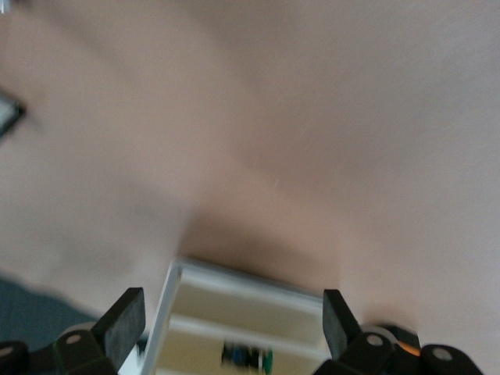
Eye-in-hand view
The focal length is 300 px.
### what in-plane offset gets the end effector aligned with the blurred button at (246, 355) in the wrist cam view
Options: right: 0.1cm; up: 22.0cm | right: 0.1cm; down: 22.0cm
right: 0.1cm; down: 22.0cm

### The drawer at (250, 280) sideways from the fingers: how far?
right: 0.7cm

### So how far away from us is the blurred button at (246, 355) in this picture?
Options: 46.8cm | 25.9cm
46.8cm

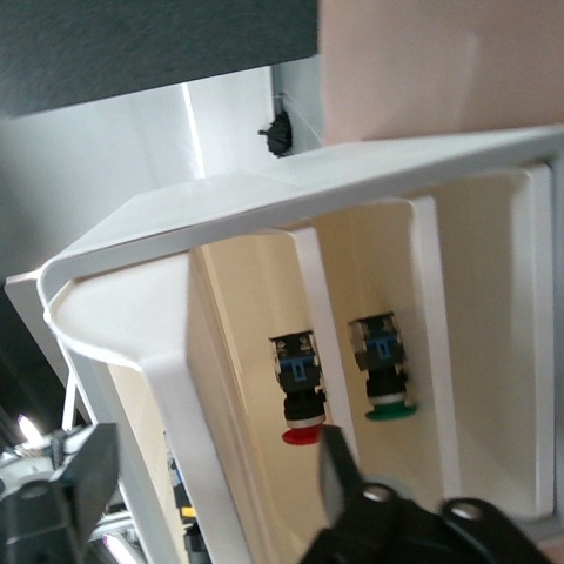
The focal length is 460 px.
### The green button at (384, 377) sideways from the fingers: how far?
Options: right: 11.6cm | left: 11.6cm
right: 11.6cm

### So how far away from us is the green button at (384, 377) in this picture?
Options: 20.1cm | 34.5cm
34.5cm

